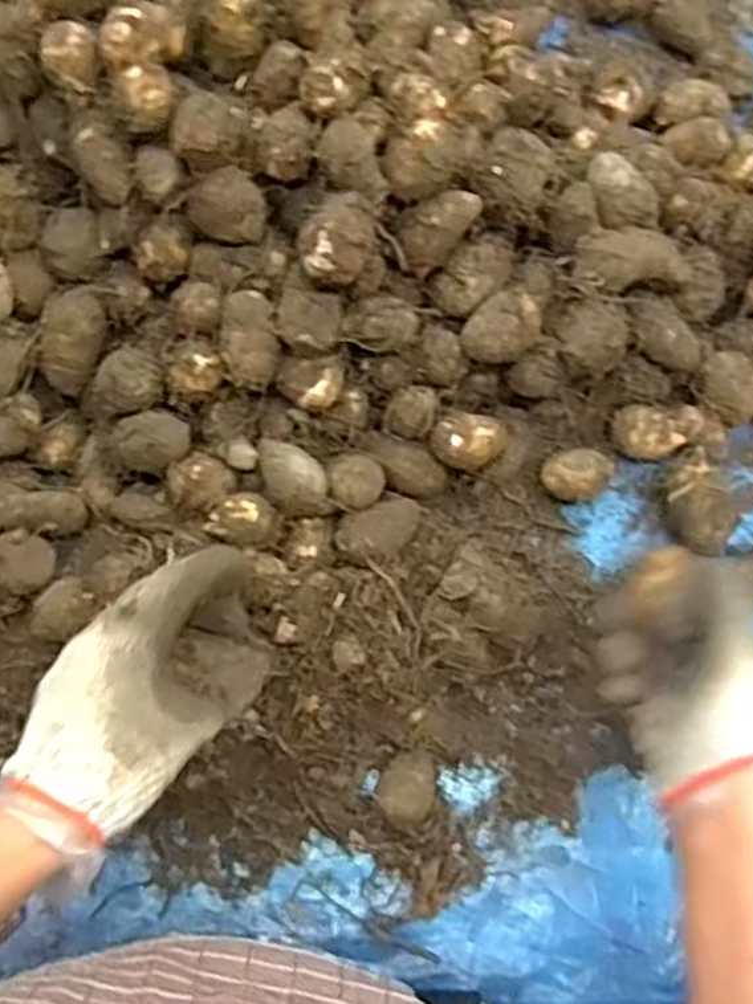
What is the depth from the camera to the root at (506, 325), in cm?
55.0
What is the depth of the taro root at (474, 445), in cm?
57.4
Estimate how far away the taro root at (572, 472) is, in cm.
58.6
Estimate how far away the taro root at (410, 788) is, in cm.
53.0
